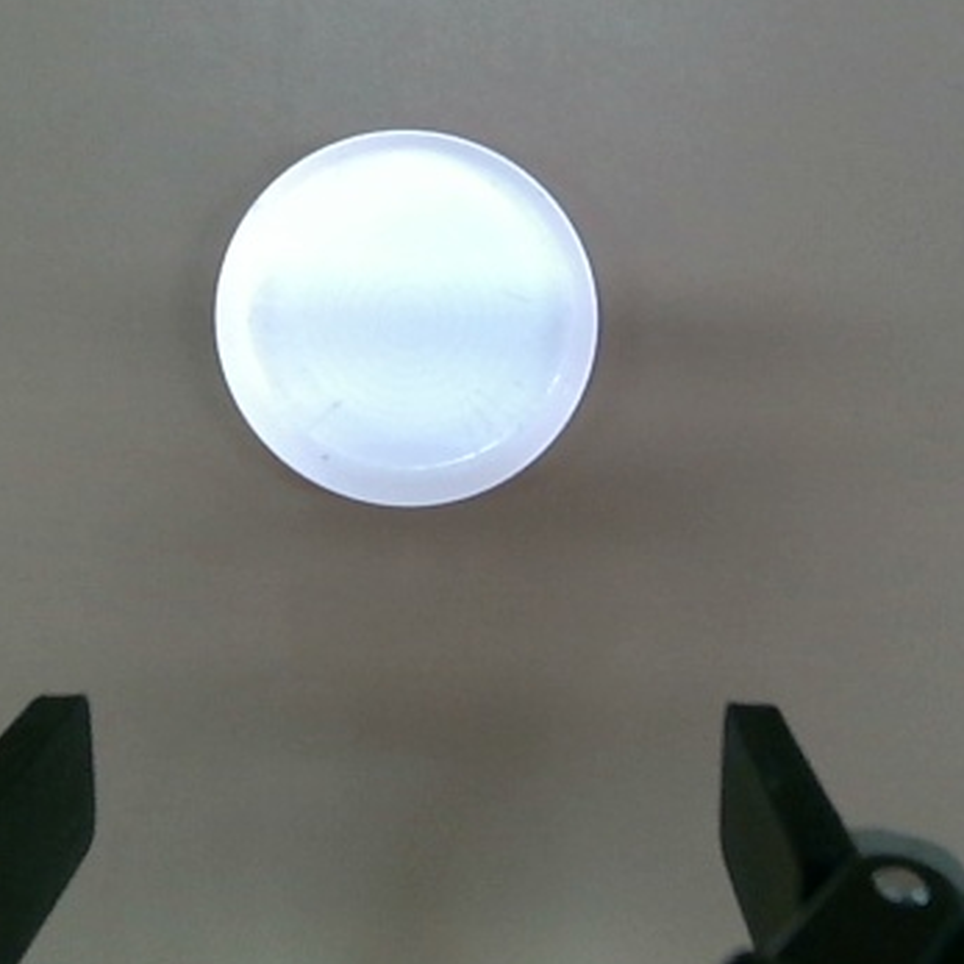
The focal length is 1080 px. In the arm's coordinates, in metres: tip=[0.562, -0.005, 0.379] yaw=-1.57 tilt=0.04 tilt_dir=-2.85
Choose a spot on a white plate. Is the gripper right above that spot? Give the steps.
White plate: pixel (406, 315)
Where the gripper would land: (448, 339)
Gap right in the image ≈ -0.020 m
Gap up in the image ≈ 0.012 m
Image right, in the arm's axes = (cos(yaw), sin(yaw)) = (cos(-1.57), sin(-1.57)) = (0.001, -1.000)
Image up, in the arm's axes = (-sin(yaw), cos(yaw)) = (1.000, 0.001)
Move = gap right · image right + gap up · image up = -0.020 · (0.001, -1.000) + 0.012 · (1.000, 0.001) = (0.012, 0.020) m
Goal = tip + move = (0.562, -0.005) + (0.012, 0.020) = (0.574, 0.015) m
Distance to move = √(0.012² + 0.020²) = 0.023 m
Lined up (within 0.02 m)? 0.023 ≥ 0.02, so no
